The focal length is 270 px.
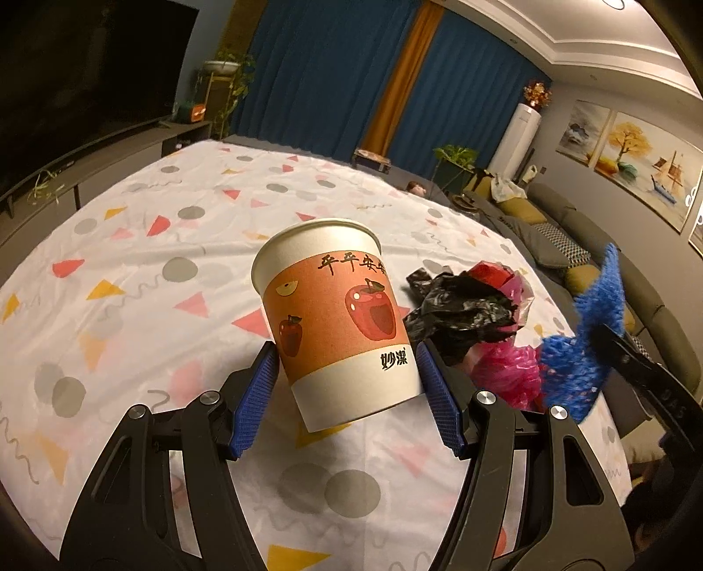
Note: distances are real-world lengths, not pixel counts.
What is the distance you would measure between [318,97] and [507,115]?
7.709 feet

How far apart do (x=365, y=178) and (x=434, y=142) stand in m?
2.914

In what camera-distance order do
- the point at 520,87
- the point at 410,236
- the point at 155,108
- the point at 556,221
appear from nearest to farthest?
1. the point at 410,236
2. the point at 155,108
3. the point at 556,221
4. the point at 520,87

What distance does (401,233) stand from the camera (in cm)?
37.6

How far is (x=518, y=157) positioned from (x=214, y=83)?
10.706ft

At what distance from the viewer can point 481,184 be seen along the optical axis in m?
2.386

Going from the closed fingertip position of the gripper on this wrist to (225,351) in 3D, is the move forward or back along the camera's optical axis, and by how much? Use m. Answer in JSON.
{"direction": "forward", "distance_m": 0.025}

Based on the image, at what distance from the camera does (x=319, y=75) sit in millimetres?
2327

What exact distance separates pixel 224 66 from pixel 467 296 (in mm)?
2225

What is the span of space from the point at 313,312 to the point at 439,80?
336.7 centimetres

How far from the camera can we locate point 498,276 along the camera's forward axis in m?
0.237

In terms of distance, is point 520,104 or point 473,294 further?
point 520,104

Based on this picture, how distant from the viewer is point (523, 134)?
7.563ft

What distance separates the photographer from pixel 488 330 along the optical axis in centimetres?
15.2

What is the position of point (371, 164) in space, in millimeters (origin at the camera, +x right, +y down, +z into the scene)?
(147, -731, 1579)

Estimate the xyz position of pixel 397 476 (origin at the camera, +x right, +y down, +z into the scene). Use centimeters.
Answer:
(3.0, 11.7, 12.7)

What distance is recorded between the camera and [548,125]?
2.180 metres

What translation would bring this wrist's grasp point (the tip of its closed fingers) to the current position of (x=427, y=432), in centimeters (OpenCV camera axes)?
(5.4, 6.9, 2.4)

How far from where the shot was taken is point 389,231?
1.204 ft

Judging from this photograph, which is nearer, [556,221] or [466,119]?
[556,221]

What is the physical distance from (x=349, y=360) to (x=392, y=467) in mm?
98

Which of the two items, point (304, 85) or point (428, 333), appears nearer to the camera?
point (428, 333)

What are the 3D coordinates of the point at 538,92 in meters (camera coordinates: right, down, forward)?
(2.287, -2.255, 1.995)

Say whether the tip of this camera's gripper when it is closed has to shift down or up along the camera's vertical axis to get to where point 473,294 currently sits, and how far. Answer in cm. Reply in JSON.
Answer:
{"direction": "up", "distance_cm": 2.5}

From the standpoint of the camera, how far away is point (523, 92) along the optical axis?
2210 millimetres

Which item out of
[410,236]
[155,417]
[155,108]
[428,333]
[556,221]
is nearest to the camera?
[155,417]

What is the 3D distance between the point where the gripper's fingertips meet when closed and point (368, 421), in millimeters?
60
